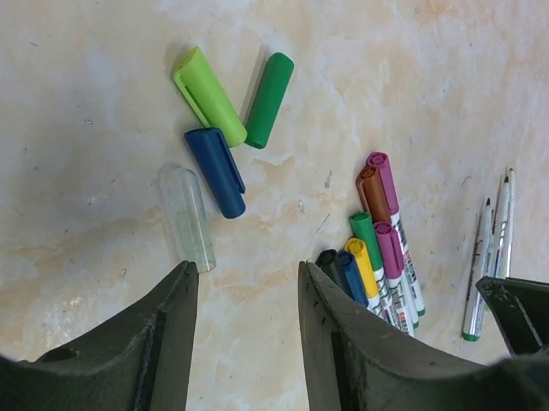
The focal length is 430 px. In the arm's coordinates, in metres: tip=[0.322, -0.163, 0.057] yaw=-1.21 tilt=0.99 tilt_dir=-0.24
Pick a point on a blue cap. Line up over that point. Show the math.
Blue cap: at (206, 139)
Spot straight below the gripper: (184, 256)
Offset right in the picture ≈ 0.005 m
Offset up in the picture ≈ 0.047 m
Picture right, in the arm's axes = (cos(yaw), sin(yaw)) = (cos(-1.21), sin(-1.21)) = (0.353, -0.936)
Picture up, in the arm's axes = (-sin(yaw), cos(yaw)) = (0.936, 0.353)
Move = offset right × picture right + offset up × picture up = 0.005 × (0.353, -0.936) + 0.047 × (0.936, 0.353) = (0.046, 0.012) m
Goal = tip + move = (0.322, -0.163) + (0.046, 0.012) = (0.368, -0.151) m
Length of the move = √(0.046² + 0.012²) = 0.048 m
Already lined up (within 0.02 m)? 0.048 ≥ 0.02, so no
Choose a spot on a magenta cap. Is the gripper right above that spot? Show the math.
Magenta cap: at (376, 161)
Spot straight below the gripper: (184, 256)
Offset right in the picture ≈ 0.135 m
Offset up in the picture ≈ 0.040 m
Picture right, in the arm's axes = (cos(yaw), sin(yaw)) = (cos(-1.21), sin(-1.21)) = (0.353, -0.936)
Picture up, in the arm's axes = (-sin(yaw), cos(yaw)) = (0.936, 0.353)
Move = offset right × picture right + offset up × picture up = 0.135 × (0.353, -0.936) + 0.040 × (0.936, 0.353) = (0.085, -0.112) m
Goal = tip + move = (0.322, -0.163) + (0.085, -0.112) = (0.407, -0.275) m
Length of the move = √(0.085² + (-0.112)²) = 0.141 m
Lined up (within 0.02 m)? 0.141 ≥ 0.02, so no
